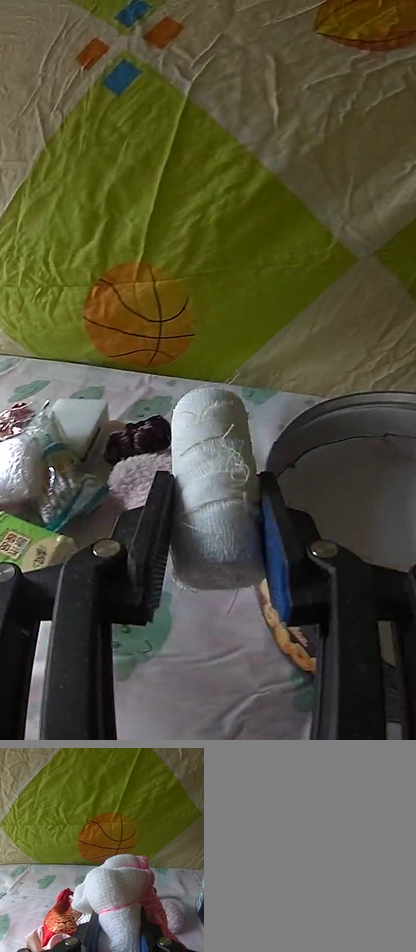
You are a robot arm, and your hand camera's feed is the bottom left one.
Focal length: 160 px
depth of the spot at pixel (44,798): 0.358 m
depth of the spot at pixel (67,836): 0.395 m
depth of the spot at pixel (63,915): 0.220 m
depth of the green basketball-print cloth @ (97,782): 0.340 m
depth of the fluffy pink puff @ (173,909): 0.237 m
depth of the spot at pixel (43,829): 0.391 m
